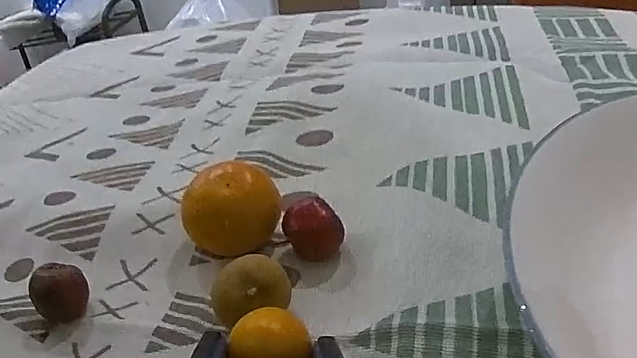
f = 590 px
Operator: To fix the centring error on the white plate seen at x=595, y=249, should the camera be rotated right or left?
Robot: right
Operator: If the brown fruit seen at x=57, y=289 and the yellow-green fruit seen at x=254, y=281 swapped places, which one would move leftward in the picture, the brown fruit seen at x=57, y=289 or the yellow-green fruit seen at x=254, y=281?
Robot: the yellow-green fruit
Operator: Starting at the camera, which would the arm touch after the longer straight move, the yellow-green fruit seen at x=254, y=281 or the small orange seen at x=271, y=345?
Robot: the yellow-green fruit
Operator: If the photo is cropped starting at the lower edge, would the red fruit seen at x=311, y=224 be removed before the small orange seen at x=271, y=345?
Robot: no
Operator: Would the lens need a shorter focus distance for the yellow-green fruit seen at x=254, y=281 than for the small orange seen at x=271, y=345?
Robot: no
